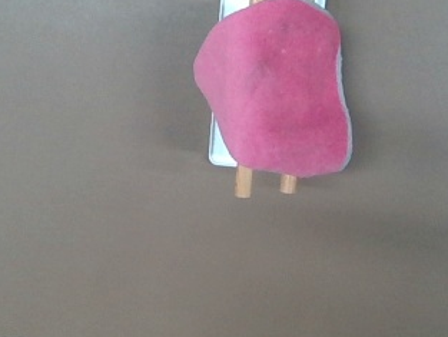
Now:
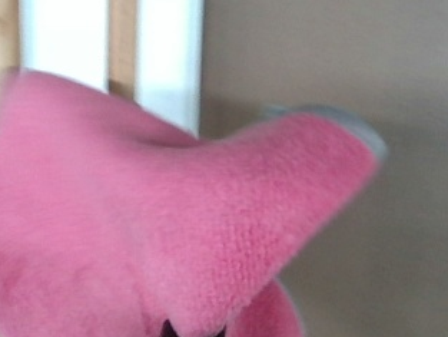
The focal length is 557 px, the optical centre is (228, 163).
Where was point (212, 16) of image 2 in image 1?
out of view
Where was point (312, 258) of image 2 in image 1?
[386, 120]
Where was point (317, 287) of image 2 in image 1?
[387, 139]
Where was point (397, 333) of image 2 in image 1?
[435, 170]
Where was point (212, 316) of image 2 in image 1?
moved
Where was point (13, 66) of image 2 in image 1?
out of view
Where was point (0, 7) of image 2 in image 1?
out of view
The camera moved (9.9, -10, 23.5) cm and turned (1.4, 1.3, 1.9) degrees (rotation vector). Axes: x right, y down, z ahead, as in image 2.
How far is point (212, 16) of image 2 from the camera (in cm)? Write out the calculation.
In image 1: out of view, so can't triangulate
Estimated depth ≈ 33.6 cm
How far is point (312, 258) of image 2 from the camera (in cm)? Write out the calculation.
In image 1: (386, 120)
Lens distortion: small
With the camera's turn undone = (386, 120) rotated by (-1.4, -1.3, -1.9) degrees = (371, 129)
Disparity in y = 129 - 258 = -129 px
Pixels from centre = 129 - 163 = -34 px
Depth = (focal length · move down - pixels from centre · move ahead) / disparity = (557 · (-10) - (-34) · 23.5) / (-129) = (-5570 - (-799)) / (-129) = -4771 / (-129) = 37.0 cm
